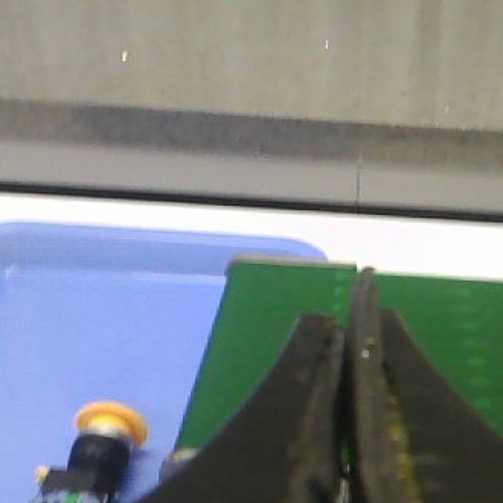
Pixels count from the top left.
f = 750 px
distance gripper fingertips→the blue tray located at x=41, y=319?
43 centimeters
